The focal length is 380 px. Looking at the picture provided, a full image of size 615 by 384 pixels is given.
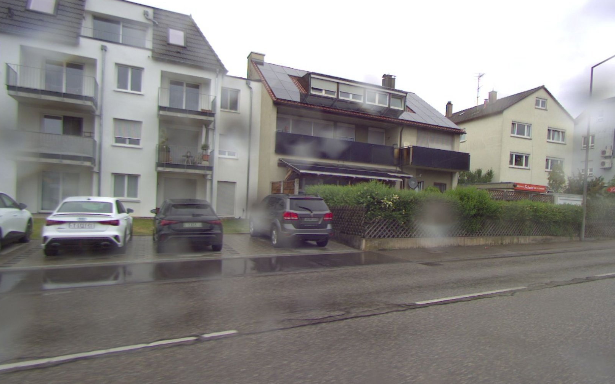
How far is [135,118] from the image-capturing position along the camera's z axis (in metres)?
21.1

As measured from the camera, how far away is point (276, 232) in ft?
37.6

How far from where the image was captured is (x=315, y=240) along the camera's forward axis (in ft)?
41.1

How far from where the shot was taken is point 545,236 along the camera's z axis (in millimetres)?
17059

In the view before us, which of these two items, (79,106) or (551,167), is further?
(551,167)

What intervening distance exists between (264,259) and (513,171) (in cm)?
3028

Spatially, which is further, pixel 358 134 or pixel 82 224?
pixel 358 134

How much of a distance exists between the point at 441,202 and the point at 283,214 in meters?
6.02

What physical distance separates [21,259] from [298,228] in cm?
680

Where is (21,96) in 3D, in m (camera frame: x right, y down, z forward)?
(-13.38, -4.28, 18.34)

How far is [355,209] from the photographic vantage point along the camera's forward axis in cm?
1289

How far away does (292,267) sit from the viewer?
1135 centimetres

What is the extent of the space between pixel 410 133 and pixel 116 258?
2125 centimetres

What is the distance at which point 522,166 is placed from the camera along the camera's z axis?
33919 millimetres

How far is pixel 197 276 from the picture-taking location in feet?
33.2

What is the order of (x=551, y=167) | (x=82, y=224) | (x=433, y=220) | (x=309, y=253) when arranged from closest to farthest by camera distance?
1. (x=82, y=224)
2. (x=309, y=253)
3. (x=433, y=220)
4. (x=551, y=167)

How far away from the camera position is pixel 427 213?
13408mm

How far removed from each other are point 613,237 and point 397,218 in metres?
14.6

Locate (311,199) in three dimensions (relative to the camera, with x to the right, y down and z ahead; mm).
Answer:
(139, 236, 11813)

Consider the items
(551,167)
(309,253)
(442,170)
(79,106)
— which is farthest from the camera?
(551,167)

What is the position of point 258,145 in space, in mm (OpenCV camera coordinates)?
(-3091, -2851, 24310)

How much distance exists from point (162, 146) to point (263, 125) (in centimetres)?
610

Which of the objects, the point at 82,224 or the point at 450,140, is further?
the point at 450,140
